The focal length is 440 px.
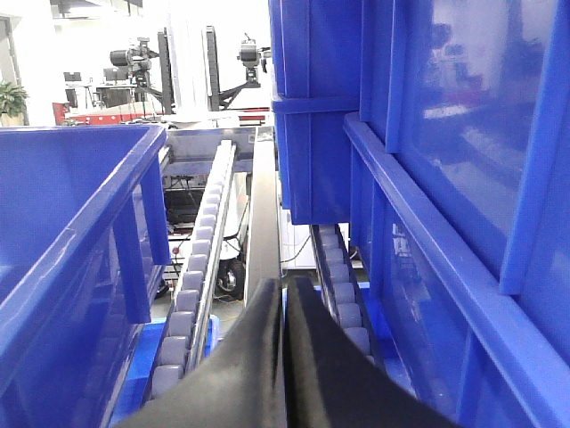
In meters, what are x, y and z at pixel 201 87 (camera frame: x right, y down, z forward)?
(-0.433, -0.589, 2.317)

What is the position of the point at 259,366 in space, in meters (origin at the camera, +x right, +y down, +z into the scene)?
(-0.004, 0.028, 0.074)

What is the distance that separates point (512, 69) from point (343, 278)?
1.136 ft

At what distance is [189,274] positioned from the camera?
530 mm

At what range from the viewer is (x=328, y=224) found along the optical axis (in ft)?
2.03

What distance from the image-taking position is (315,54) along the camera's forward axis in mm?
508

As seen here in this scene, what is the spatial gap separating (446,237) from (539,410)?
4.28 inches

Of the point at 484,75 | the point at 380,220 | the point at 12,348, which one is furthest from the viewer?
the point at 380,220

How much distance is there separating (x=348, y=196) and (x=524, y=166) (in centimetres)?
38.6

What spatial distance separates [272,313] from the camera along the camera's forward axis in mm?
95

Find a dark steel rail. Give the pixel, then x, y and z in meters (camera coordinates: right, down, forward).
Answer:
(263, 215), at (-0.029, 0.021, 0.609)

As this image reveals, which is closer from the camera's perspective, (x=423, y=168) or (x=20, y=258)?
(x=423, y=168)

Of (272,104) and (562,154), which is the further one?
(272,104)

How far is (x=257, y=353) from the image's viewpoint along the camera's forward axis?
79 millimetres

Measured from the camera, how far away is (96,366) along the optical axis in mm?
323

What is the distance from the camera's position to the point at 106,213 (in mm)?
302

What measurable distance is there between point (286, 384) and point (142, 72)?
2.33 m

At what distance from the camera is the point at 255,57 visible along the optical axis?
7.080ft
